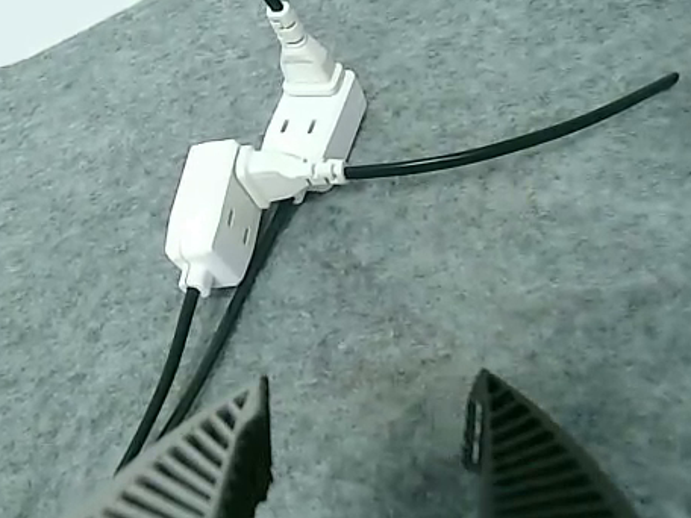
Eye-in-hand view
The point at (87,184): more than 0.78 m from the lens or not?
No
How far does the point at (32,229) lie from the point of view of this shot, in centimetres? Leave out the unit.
31.5
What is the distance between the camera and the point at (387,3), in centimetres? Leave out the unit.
33.6
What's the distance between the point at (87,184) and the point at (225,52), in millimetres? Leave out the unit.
99
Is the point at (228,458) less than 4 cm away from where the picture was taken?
No
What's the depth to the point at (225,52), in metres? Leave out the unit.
0.357
